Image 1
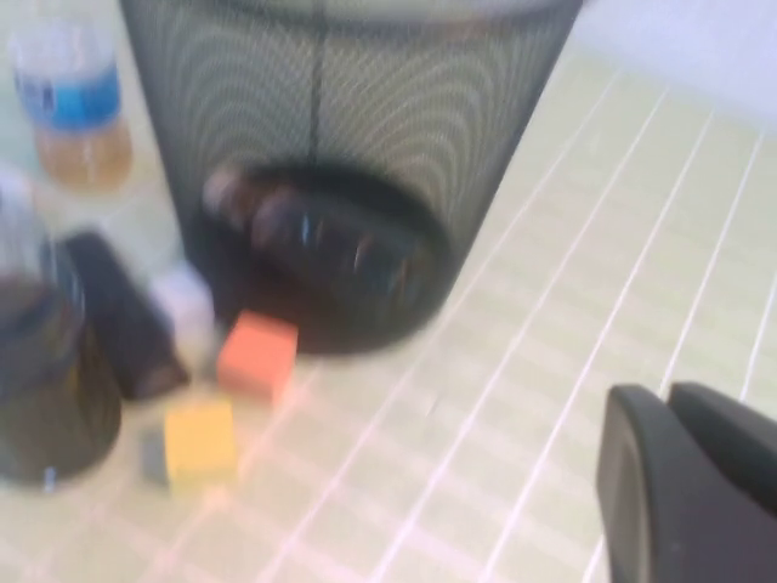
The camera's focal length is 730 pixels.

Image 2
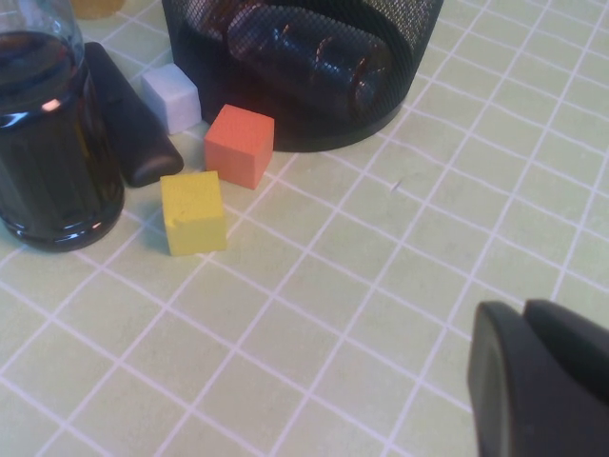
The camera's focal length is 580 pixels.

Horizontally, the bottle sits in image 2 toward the left.
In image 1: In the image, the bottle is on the left.
